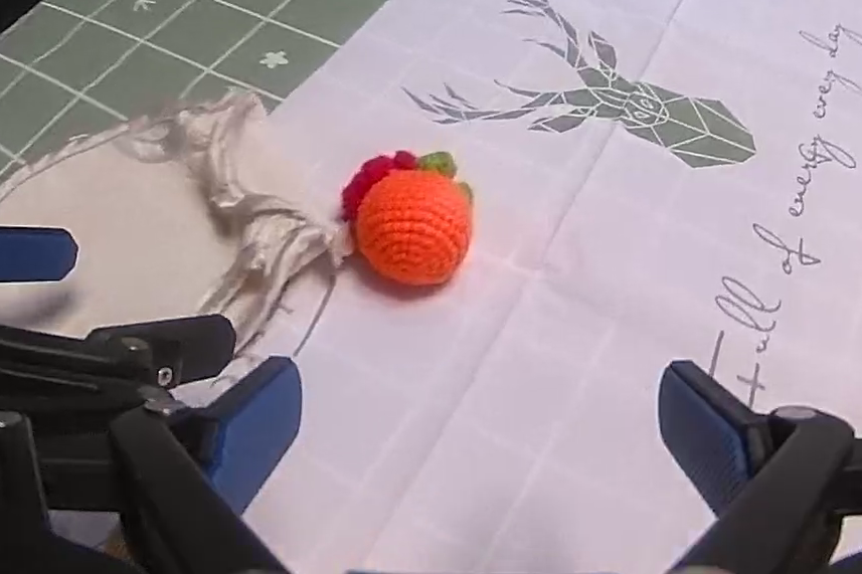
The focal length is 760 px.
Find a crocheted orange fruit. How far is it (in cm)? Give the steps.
Position in the image: (406, 207)
Edge pixels: (350, 219), (471, 219)
Span in the image = 471 − 350 = 121 px
Actual span ≈ 4.3 cm
Distance from the camera = focal length × actual span / span in the image = 760 × 4.3 / 121 = 27.0 cm
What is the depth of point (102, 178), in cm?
29.3
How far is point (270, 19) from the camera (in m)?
0.383
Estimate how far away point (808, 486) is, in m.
0.072
